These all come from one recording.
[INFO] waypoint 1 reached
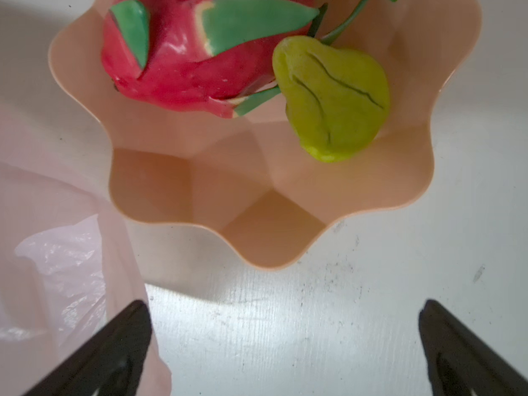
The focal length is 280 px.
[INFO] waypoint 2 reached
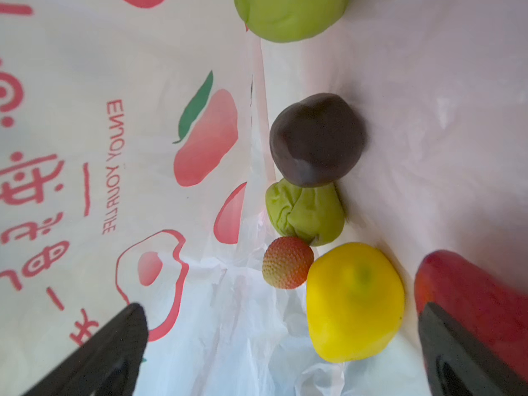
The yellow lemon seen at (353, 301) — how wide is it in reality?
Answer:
~6.3 centimetres
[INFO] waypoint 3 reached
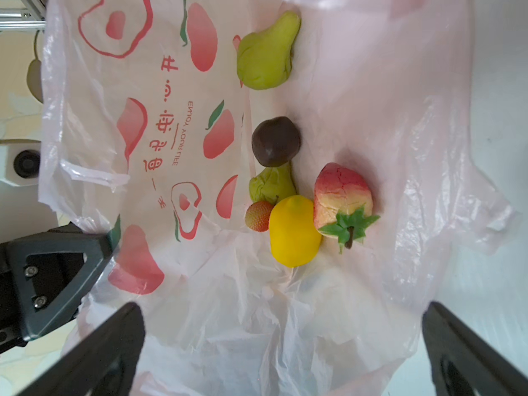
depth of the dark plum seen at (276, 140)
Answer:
~33.8 centimetres
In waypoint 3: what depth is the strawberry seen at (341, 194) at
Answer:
~21.8 centimetres
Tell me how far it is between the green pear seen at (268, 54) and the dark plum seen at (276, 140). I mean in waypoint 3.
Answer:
~9.4 centimetres
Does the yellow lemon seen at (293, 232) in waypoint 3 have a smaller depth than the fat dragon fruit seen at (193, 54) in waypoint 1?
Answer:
no
